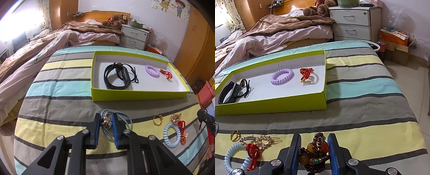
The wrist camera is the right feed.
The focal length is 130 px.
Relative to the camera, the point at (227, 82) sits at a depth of 11.8 inches.
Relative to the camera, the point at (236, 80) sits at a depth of 13.1 inches.
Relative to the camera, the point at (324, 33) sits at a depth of 43.9 inches.
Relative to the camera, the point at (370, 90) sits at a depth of 8.2 inches.
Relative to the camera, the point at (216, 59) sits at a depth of 38.6 inches.
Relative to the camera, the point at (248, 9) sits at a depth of 71.0 inches.
